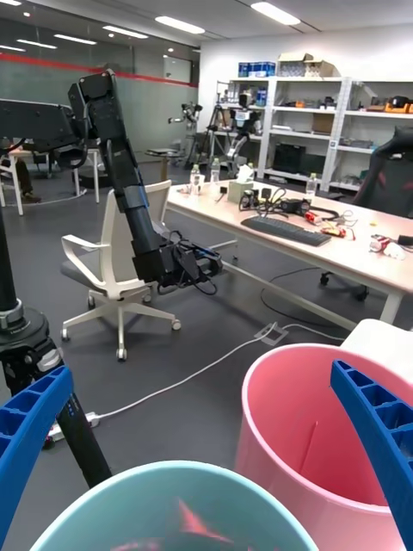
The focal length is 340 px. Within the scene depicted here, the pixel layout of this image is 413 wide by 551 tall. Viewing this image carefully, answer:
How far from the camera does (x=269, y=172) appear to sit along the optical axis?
7206mm

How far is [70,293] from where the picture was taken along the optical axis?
8.279 ft

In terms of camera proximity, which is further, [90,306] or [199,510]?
[90,306]

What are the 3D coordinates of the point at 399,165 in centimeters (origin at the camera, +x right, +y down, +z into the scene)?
(154.4, -88.2, 264.8)

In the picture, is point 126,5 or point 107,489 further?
point 126,5

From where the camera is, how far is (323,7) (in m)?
5.052

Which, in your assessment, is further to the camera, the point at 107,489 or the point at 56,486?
the point at 56,486

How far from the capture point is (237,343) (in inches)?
82.96

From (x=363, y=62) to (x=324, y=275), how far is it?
16.393ft

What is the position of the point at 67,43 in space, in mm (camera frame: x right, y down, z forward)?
(-2440, -4159, 5946)

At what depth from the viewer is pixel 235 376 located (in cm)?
184.1

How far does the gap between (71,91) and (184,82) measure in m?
8.214

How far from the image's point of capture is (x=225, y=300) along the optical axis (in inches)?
101.46

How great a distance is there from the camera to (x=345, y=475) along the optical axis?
358mm

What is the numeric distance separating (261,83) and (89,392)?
6972 mm

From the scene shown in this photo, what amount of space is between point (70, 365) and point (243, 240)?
2.474 meters

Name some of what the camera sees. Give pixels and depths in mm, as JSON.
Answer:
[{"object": "cluttered workbench", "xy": [317, 236], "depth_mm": 1615}, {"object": "small red can", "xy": [201, 524], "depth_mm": 226}]

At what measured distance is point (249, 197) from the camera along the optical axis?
6.675 ft
